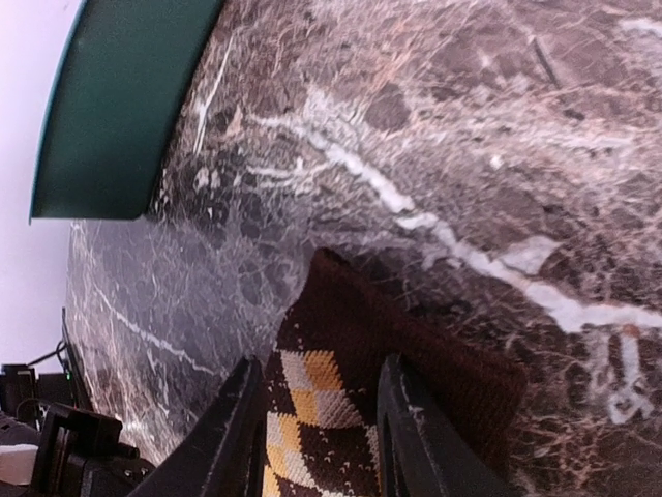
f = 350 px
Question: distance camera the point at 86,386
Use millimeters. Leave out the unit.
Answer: 402

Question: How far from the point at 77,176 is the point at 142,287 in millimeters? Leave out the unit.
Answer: 92

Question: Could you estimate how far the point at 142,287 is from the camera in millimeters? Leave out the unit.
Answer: 230

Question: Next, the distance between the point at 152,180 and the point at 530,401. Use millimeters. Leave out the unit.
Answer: 233

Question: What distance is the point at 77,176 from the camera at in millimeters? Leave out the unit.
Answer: 174

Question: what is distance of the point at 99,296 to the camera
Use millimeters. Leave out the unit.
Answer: 327

